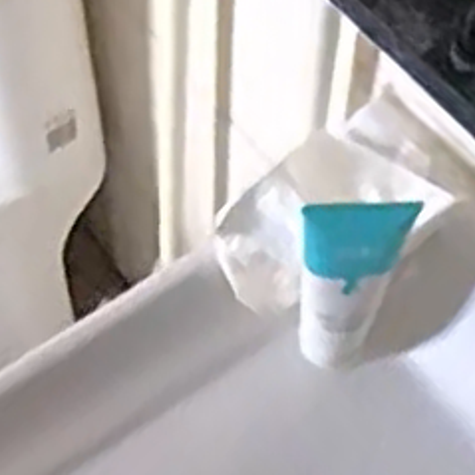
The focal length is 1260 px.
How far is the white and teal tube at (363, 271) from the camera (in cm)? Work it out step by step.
Endpoints: (333, 203), (333, 367)
Physical span ≈ 8.9 cm
Span in pixels = 367 - 203 = 164 px
Depth = focal length · physical span / span in pixels = 1260 · 8.9 / 164 = 68.4 cm
